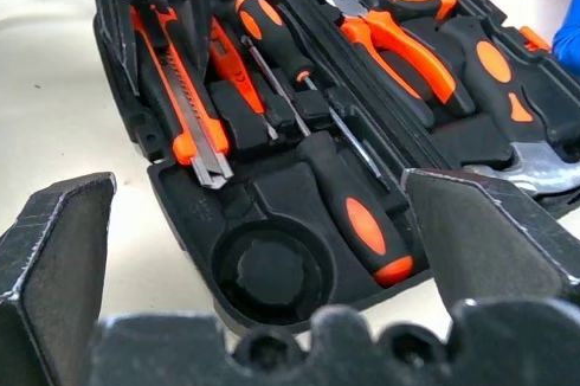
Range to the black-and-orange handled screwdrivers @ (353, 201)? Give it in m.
0.239 m.
